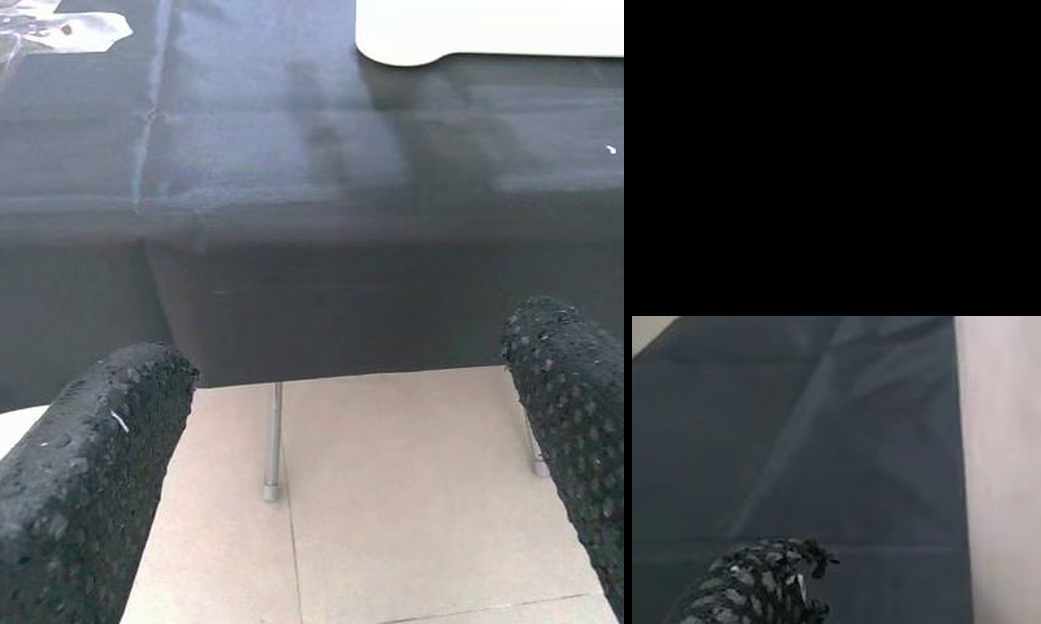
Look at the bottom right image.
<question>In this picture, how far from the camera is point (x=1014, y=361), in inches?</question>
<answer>Approx. 2.3 inches</answer>
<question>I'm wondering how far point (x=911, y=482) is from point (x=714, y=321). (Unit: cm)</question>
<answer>Approx. 25.1 centimetres</answer>
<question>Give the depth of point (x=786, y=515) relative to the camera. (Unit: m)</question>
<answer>Approx. 0.267 metres</answer>
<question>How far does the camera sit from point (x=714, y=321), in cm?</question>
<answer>Approx. 46.3 centimetres</answer>
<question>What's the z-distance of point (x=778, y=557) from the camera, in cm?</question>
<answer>Approx. 9.0 centimetres</answer>
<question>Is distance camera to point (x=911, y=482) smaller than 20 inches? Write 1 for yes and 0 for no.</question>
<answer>1</answer>
